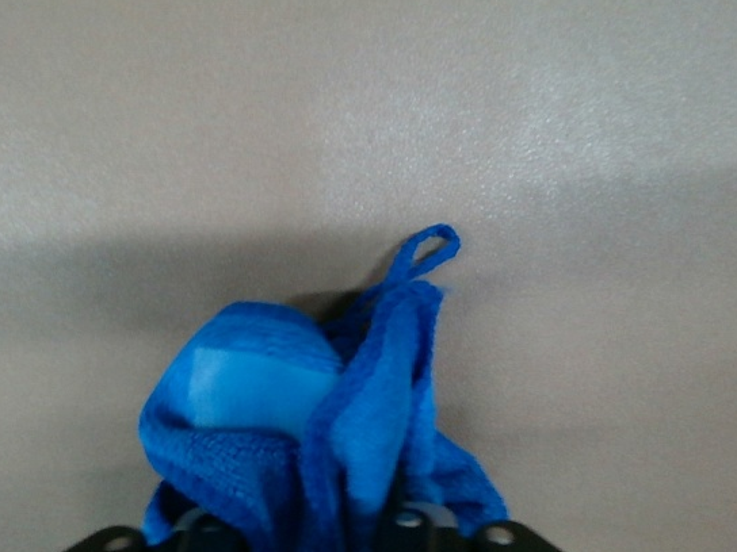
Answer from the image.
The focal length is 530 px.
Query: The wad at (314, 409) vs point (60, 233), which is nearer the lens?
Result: The wad at (314, 409), I think.
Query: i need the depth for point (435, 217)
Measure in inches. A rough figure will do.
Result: The depth is 6 inches.
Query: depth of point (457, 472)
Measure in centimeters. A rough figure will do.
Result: Point (457, 472) sits about 13 centimeters away.
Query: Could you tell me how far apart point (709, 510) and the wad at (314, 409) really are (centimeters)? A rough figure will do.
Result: It's about 12 centimeters.
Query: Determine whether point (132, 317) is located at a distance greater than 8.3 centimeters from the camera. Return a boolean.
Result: True
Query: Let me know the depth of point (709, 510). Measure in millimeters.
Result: The depth is 152 millimeters.
